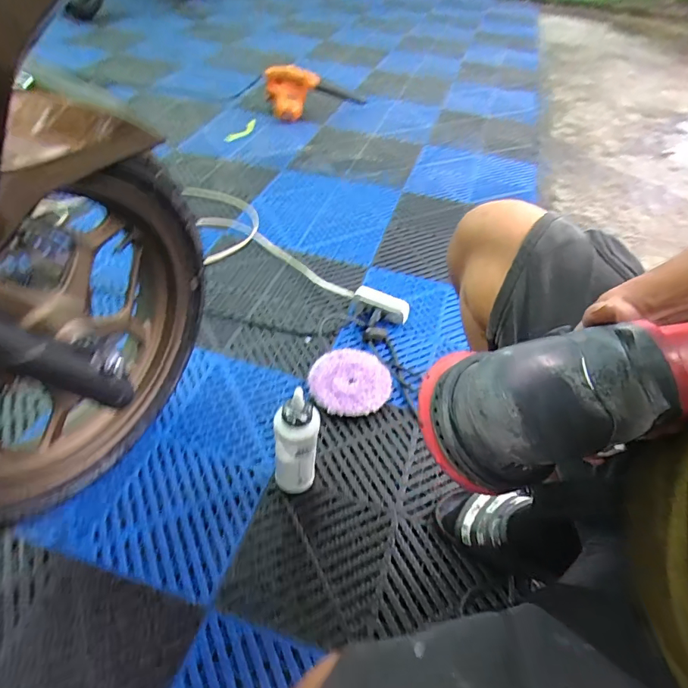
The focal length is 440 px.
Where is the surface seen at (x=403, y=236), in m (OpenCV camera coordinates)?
(0.160, -0.288, 1.187)

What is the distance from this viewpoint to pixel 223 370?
84.4 cm

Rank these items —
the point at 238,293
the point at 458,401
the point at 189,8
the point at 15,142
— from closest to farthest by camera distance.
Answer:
the point at 458,401, the point at 15,142, the point at 238,293, the point at 189,8

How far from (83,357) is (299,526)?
1.214 feet

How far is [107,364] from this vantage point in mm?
493

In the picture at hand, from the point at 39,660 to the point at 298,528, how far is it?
325mm

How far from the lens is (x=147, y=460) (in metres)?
0.699

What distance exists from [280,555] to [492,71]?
2.159 m

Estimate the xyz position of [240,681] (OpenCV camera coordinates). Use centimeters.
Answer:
(-11.8, 38.4, 50.2)

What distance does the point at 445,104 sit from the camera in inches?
67.91

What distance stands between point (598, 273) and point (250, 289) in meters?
0.754

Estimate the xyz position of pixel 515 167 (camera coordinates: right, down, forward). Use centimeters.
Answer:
(58.7, -60.2, 151.0)

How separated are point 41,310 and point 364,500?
1.638ft

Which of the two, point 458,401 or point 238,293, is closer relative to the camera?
point 458,401

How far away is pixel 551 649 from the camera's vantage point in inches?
12.24

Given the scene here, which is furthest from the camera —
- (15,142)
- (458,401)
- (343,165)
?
(343,165)

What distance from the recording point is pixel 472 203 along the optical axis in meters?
1.342

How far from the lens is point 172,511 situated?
0.640 meters

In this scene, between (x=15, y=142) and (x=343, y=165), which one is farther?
(x=343, y=165)

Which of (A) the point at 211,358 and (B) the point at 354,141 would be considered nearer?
(A) the point at 211,358

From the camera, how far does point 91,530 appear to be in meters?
0.606

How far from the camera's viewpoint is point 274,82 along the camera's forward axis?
143.3 centimetres

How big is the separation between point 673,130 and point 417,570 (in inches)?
85.60
